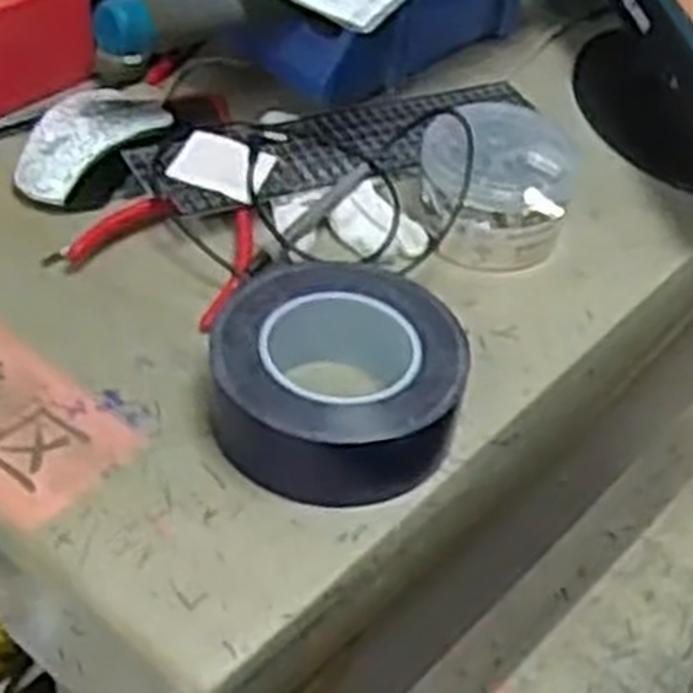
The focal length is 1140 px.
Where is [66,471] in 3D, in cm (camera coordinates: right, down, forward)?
(-14.1, 6.3, 57.6)

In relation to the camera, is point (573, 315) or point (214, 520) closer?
point (214, 520)

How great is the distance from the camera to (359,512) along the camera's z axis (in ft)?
1.868

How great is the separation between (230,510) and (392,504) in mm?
83

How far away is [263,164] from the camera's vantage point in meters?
0.741

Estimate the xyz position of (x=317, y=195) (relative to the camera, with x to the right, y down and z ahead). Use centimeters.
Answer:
(-1.8, -9.7, 73.6)

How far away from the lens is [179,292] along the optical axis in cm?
67.9

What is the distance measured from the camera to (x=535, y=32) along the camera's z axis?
0.924 meters

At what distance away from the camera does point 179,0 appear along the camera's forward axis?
27.67 inches

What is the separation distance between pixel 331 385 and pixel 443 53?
0.386 meters

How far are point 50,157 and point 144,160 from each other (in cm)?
5.7

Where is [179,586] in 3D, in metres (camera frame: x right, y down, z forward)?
(-0.078, 0.112, 0.531)

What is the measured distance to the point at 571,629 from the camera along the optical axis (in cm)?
54.5

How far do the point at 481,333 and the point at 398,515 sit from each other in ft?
0.483

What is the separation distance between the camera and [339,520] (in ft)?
1.856

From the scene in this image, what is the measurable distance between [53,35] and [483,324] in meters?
0.356

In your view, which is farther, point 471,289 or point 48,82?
point 48,82

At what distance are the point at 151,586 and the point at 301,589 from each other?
0.070 m

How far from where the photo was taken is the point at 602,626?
547 mm

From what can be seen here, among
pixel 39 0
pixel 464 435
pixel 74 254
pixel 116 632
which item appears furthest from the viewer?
pixel 39 0

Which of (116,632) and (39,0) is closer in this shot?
(116,632)

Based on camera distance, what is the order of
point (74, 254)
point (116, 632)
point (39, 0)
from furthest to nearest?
point (39, 0)
point (74, 254)
point (116, 632)

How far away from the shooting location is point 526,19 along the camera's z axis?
0.966m
